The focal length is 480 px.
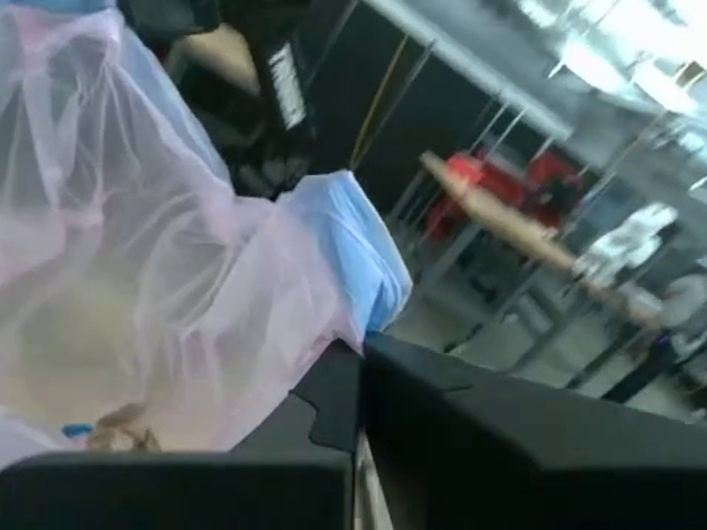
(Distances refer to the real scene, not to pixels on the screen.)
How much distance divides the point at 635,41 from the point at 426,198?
2.45 m

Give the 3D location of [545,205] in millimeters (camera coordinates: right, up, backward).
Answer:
(1810, 566, -4712)

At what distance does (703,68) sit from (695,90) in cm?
19.5

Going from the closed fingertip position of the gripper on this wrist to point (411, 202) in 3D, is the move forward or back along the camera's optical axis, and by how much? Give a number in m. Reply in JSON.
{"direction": "forward", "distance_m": 4.640}

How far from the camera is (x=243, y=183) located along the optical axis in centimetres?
56.4

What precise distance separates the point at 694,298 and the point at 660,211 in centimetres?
105.3

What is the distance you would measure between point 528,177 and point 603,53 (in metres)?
1.34

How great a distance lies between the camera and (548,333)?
3.53 meters

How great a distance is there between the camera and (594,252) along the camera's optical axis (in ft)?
11.00

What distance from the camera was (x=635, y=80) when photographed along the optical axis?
4911mm

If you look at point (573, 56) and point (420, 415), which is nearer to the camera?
point (420, 415)

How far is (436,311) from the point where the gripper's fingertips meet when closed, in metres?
3.85

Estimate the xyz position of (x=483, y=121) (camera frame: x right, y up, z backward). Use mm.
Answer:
(1305, 1455, -4978)

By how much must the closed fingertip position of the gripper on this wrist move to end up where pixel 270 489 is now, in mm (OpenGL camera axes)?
(-7, 2, 74)

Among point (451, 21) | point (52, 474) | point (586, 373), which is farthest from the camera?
point (451, 21)

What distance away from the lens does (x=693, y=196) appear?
5332mm

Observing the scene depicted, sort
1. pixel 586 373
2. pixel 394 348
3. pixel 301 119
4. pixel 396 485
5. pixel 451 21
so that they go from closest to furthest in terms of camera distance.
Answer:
pixel 396 485 < pixel 394 348 < pixel 301 119 < pixel 586 373 < pixel 451 21

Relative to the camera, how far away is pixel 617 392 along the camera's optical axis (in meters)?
3.71

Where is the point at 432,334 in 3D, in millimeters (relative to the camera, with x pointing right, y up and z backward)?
(566, -514, -3563)

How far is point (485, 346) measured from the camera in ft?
12.25

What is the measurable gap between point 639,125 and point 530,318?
2.75 metres

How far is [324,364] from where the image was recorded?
87 mm

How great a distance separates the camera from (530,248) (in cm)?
326.5

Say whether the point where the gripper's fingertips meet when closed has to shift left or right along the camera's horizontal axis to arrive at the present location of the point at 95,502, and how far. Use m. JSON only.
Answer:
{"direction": "left", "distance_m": 0.021}

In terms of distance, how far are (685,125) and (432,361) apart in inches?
239.91

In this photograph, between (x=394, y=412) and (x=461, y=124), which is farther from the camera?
(x=461, y=124)

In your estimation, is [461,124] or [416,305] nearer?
[416,305]
